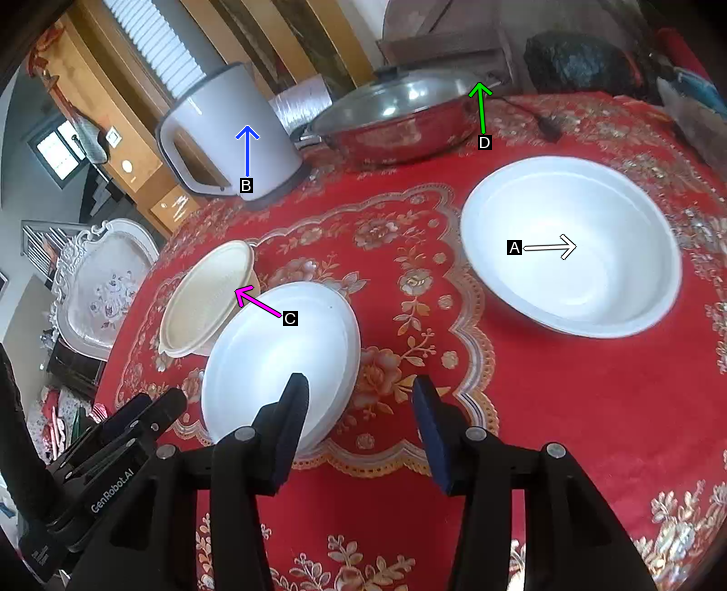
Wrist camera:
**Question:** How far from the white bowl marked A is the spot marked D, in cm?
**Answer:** 24.7 centimeters

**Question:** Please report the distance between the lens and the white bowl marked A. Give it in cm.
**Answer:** 16.7 centimeters

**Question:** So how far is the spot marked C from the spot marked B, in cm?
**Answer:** 28.1 centimeters

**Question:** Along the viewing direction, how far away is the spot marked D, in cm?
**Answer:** 24.5 centimeters

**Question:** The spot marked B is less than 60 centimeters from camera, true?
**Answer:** yes

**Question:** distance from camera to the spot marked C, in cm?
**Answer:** 22.6 centimeters

